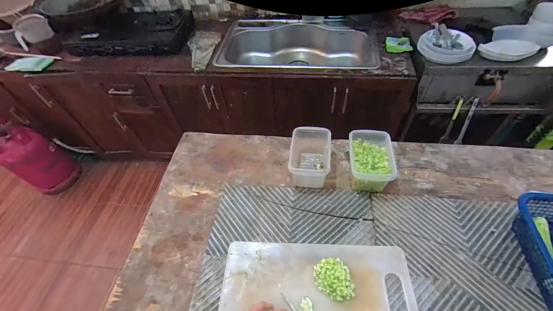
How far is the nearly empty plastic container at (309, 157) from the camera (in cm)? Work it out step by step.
Edge pixels: (309, 126), (309, 187)
Actual size ≈ 17.0 cm
Apparent size = 187 − 126 = 61 px
Focal length ≈ 260 px
Depth = focal length × actual size ÷ apparent size = 260 × 17.0 ÷ 61 = 72.5 cm
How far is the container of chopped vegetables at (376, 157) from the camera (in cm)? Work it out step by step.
Edge pixels: (374, 130), (374, 192)
Actual size ≈ 16.7 cm
Apparent size = 192 − 130 = 62 px
Depth = focal length × actual size ÷ apparent size = 260 × 16.7 ÷ 62 = 70.0 cm
